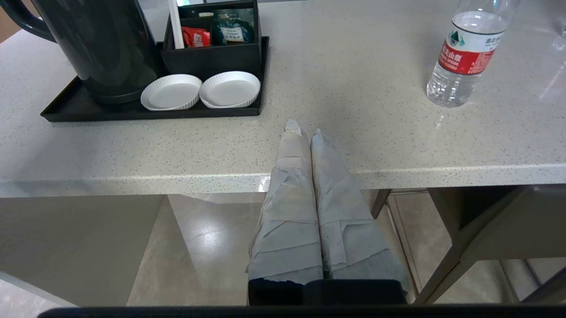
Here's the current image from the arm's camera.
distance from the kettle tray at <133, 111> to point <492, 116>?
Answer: 0.555 meters.
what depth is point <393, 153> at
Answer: 0.383 meters.
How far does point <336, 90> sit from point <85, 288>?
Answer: 0.951 meters.
